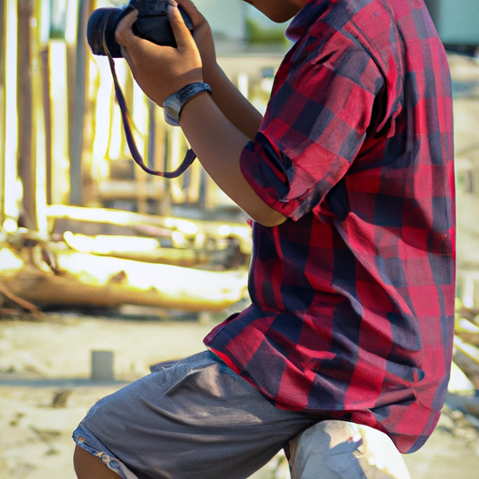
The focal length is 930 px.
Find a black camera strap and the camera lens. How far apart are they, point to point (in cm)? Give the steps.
Black camera strap: at (129, 128), depth ≈ 149.7 cm
Camera lens: at (106, 26), depth ≈ 141.9 cm
Offset across the image ≈ 14.8 cm
Depth offset = 149.7 - 141.9 = 7.8 cm
Total distance = sqrt(offset across the image^2 + depth offset^2) = sqrt(14.8^2 + 7.8^2) = 16.7 cm
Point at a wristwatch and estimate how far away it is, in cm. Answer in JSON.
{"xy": [181, 100], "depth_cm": 132.4}
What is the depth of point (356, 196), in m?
1.288
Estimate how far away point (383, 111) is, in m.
1.236
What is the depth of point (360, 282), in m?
1.296
